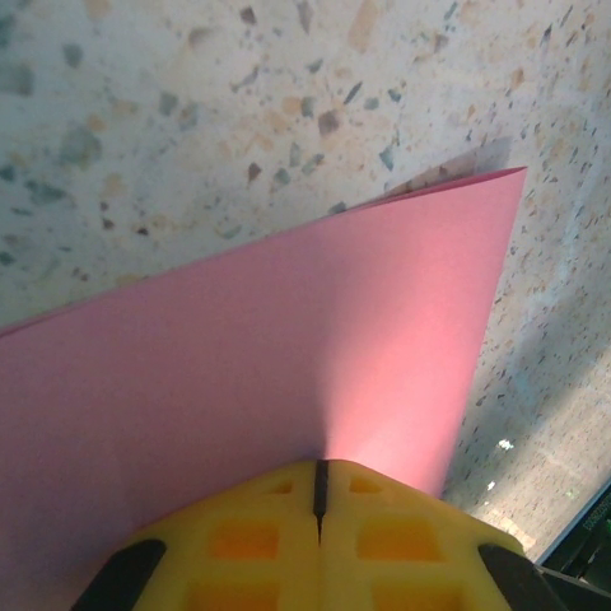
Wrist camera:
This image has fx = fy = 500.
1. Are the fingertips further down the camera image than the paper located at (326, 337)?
Yes.
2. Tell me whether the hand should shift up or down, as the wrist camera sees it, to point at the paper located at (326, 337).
Move the hand up.
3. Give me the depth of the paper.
The depth is 3.0 in.
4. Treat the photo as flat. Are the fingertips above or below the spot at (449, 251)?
In the photo, the fingertips are below the spot at (449, 251).
